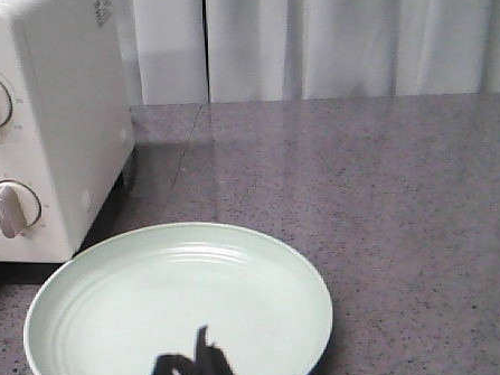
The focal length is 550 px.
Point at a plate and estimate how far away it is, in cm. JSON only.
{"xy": [131, 301], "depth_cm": 39.9}
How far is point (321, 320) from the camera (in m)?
0.34
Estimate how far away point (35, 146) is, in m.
0.35
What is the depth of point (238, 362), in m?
0.34
